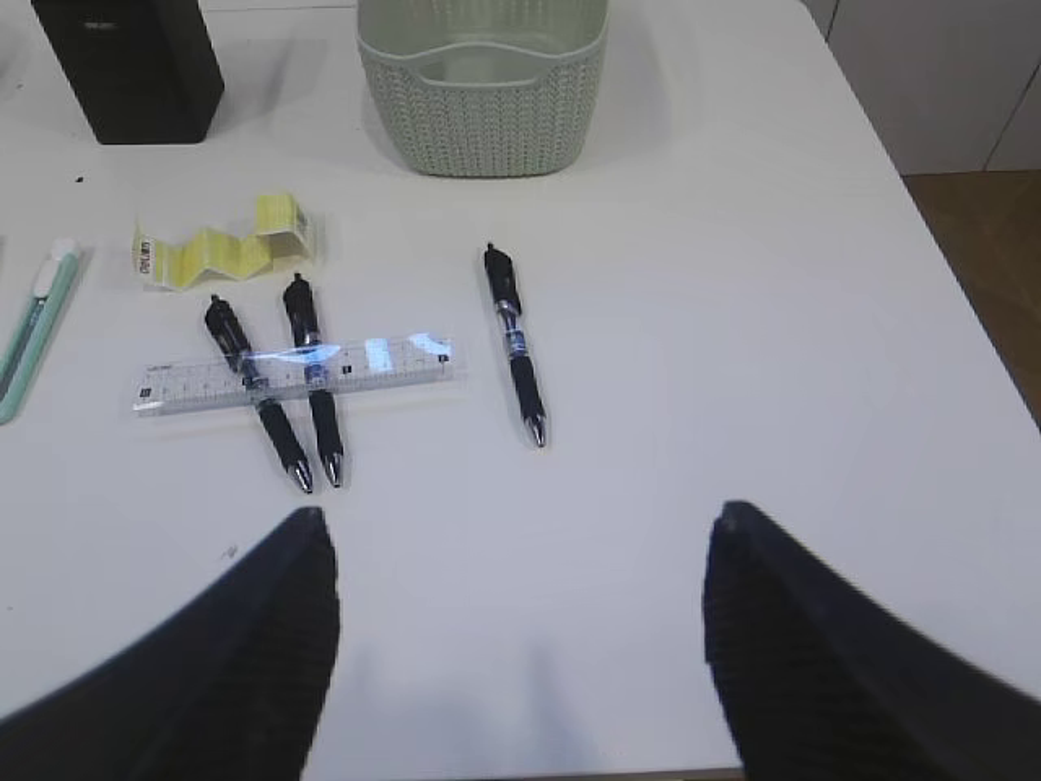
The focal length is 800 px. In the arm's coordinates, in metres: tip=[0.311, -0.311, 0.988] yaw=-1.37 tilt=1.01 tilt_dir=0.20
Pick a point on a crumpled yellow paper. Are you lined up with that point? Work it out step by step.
Crumpled yellow paper: at (220, 248)
Going straight down, the gripper lands at: (514, 746)
Error right in the image ≈ -0.169 m
Error up in the image ≈ 0.275 m
Image right, in the arm's axes = (cos(yaw), sin(yaw)) = (cos(-1.37), sin(-1.37)) = (0.199, -0.980)
Image up, in the arm's axes = (-sin(yaw), cos(yaw)) = (0.980, 0.199)
Move = error right × image right + error up × image up = -0.169 × (0.199, -0.980) + 0.275 × (0.980, 0.199) = (0.236, 0.220) m
Target = tip + move = (0.311, -0.311) + (0.236, 0.220) = (0.547, -0.091) m
Distance to move = √(0.236² + 0.220²) = 0.323 m
Lined up (within 0.02 m)? 0.323 ≥ 0.02, so no
